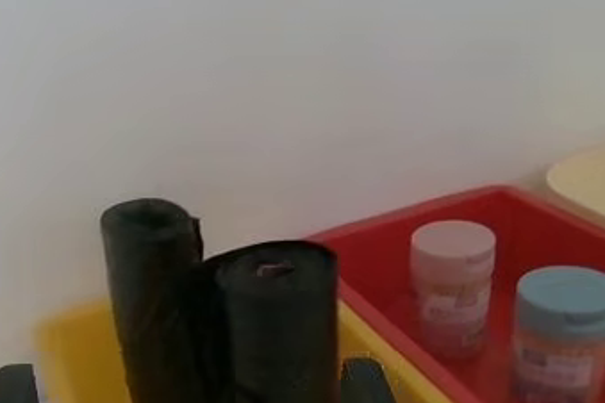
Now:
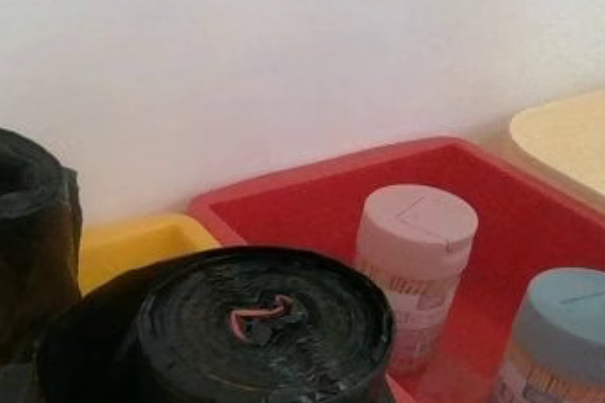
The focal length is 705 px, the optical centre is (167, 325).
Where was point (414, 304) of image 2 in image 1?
[453, 303]
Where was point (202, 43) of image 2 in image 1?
[289, 136]
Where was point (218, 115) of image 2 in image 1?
[306, 182]
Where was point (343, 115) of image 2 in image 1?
[405, 174]
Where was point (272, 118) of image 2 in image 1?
[347, 181]
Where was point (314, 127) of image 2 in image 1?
[382, 185]
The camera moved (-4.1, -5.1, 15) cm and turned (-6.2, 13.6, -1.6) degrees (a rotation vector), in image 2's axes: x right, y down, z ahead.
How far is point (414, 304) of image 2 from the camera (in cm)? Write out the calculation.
Same point in image 1: (453, 303)
Lens distortion: small
Without the rotation = (453, 303) rotated by (6.2, -13.6, 1.6) degrees = (275, 235)
Disparity in x = 275 - 414 = -139 px
Pixels from centre = 275 - 167 = 108 px
Depth = (focal length × move right - pixels from centre × move ahead) / disparity = (705 × (-4.1) - 108 × 15) / (-139) = (-2890.5 - 1620) / (-139) = -4510.5 / (-139) = 32.4 cm
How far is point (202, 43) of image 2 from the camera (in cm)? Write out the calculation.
Same point in image 1: (289, 136)
Lens distortion: small
Without the rotation = (289, 136) rotated by (6.2, -13.6, 1.6) degrees = (128, 56)
Disparity in x = 128 - 202 = -74 px
Pixels from centre = 128 - 167 = -39 px
Depth = (focal length × move right - pixels from centre × move ahead) / disparity = (705 × (-4.1) - (-39) × 15) / (-74) = (-2890.5 - (-585)) / (-74) = -2305.5 / (-74) = 31.2 cm
